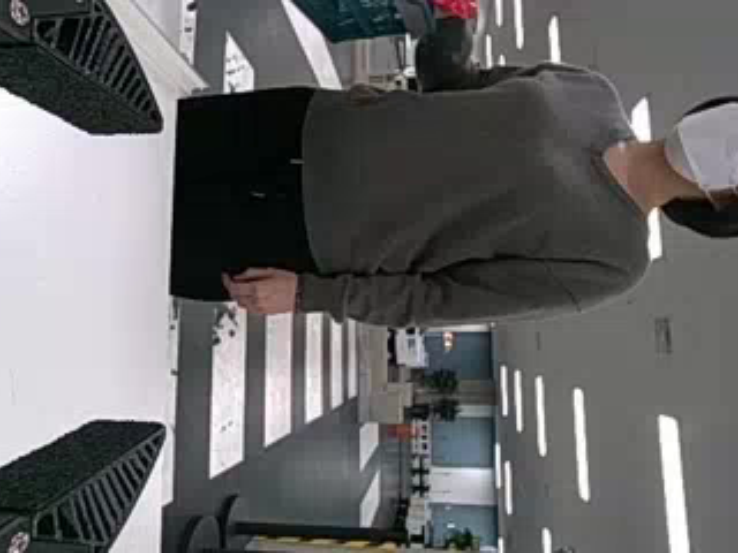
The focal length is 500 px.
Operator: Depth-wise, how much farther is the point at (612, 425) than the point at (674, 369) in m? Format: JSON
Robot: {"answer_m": 1.31}
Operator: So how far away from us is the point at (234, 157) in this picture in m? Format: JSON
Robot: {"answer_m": 0.82}
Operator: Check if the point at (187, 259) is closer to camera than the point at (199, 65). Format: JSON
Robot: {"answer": true}
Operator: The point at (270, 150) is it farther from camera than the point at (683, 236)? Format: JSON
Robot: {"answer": false}
